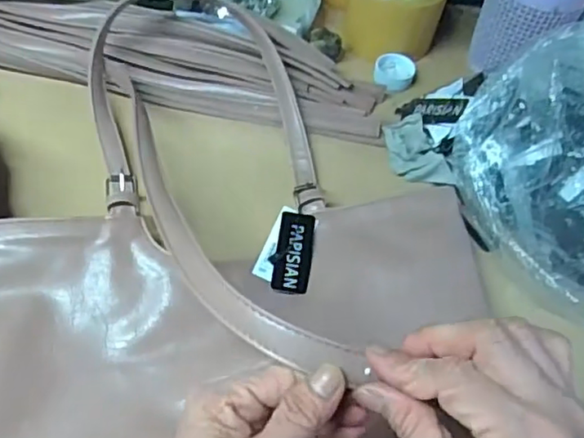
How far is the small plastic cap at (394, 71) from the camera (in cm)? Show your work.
Edge pixels: (373, 73), (416, 73)
Actual span ≈ 4.6 cm
Span in the image = 416 - 373 = 43 px
Focal length ≈ 600 px
Distance from the camera = focal length × actual span / span in the image = 600 × 4.6 / 43 = 64.2 cm
